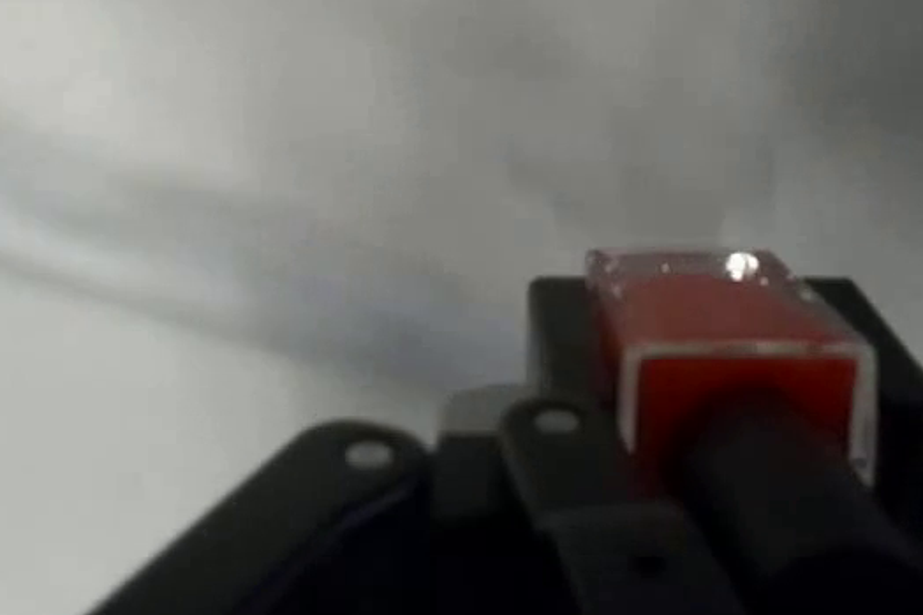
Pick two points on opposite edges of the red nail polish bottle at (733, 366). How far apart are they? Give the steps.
Real span ≈ 2.8 cm
Opposite edges: (615, 368), (874, 364)
Apparent span = √((874 − 615)² + (368 − 364)²) = 259 px
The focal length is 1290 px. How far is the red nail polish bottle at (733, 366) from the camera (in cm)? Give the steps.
Depth = focal length × real span ÷ apparent span = 1290 × 2.8 ÷ 259 = 13.9 cm
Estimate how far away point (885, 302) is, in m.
0.215
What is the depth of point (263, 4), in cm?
21.3
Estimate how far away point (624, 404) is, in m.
0.136
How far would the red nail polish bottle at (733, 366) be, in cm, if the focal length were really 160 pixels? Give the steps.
Depth = focal length × real span ÷ apparent span = 160 × 2.8 ÷ 259 = 1.7 cm
